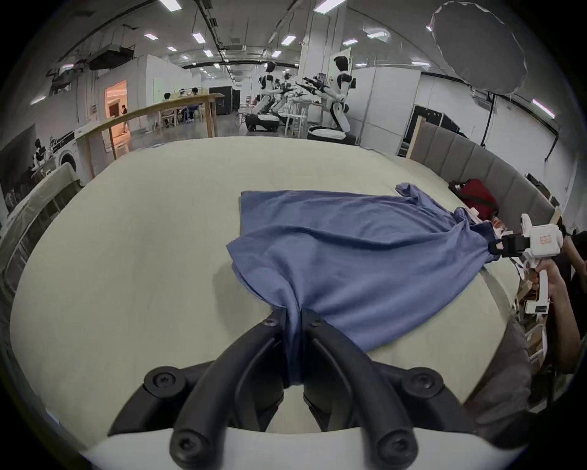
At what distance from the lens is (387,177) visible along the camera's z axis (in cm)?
58.2

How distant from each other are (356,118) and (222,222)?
385.6 cm

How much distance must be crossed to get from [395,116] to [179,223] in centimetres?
323.7

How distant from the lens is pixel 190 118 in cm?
456.4

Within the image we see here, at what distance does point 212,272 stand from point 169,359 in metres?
0.118

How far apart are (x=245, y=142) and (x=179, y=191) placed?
0.504 metres

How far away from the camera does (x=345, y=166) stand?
57.9 centimetres

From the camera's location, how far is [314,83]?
1604 millimetres

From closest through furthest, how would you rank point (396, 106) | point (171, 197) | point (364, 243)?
point (364, 243), point (171, 197), point (396, 106)

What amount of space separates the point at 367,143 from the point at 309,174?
3184 mm

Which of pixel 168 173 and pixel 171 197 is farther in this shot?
pixel 168 173

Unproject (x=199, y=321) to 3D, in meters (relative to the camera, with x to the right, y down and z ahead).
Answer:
(-0.099, 0.091, 0.151)

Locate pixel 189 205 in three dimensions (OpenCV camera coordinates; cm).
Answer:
(-20.6, -5.9, 29.9)

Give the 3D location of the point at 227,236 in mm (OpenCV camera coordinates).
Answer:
(-99, 2, 249)

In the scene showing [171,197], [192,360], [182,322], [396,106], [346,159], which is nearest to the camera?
[192,360]

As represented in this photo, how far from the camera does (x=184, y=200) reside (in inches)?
12.21

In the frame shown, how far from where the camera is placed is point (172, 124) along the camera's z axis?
419.6 cm

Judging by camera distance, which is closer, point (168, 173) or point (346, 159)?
point (168, 173)

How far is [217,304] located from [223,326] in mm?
26

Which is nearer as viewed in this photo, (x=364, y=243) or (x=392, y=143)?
(x=364, y=243)

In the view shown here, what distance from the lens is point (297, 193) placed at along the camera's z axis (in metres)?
0.332

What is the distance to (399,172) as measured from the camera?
0.702 meters

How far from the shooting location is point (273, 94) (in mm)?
2675
